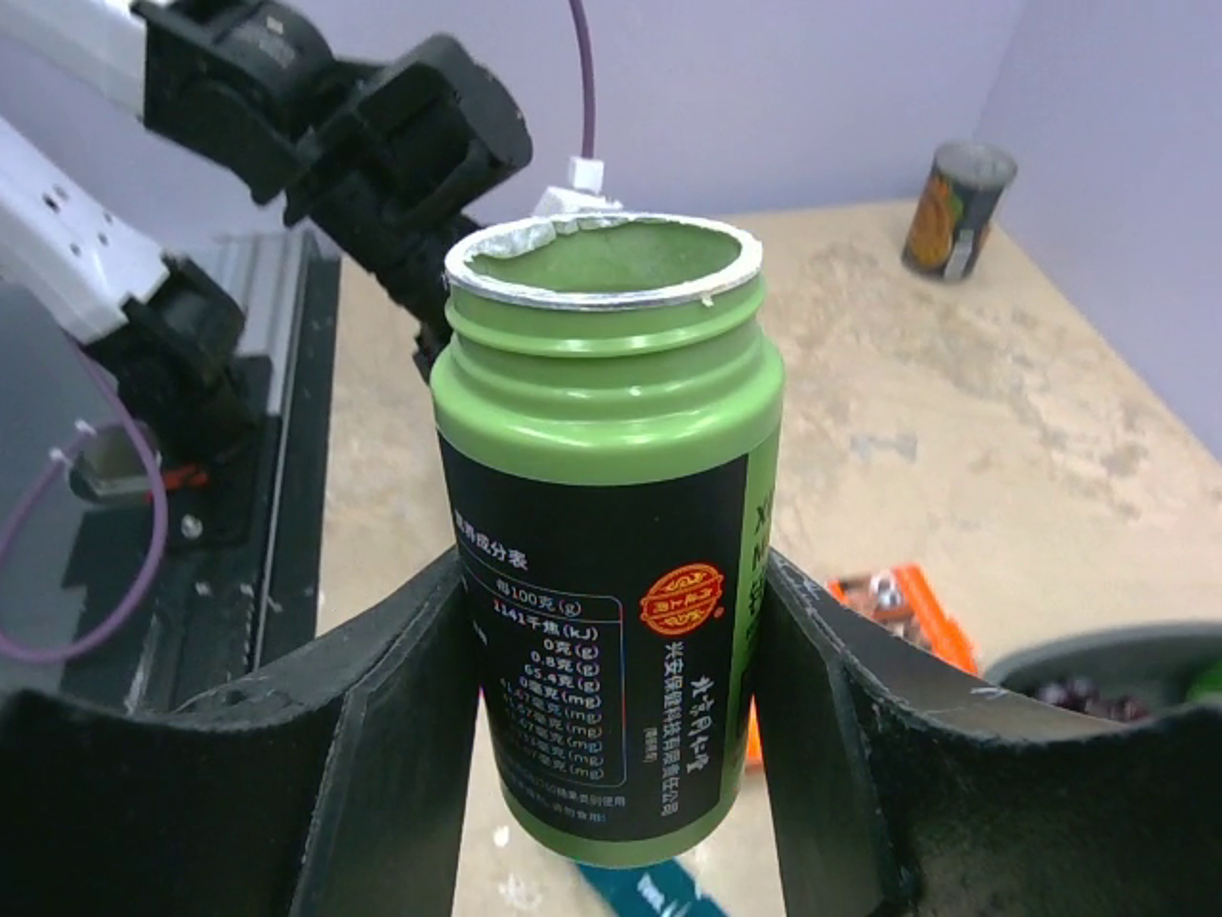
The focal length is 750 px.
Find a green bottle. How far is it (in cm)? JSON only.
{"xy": [608, 377], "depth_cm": 8.6}
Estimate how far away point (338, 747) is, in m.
0.070
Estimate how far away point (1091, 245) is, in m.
0.709
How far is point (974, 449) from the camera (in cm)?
60.5
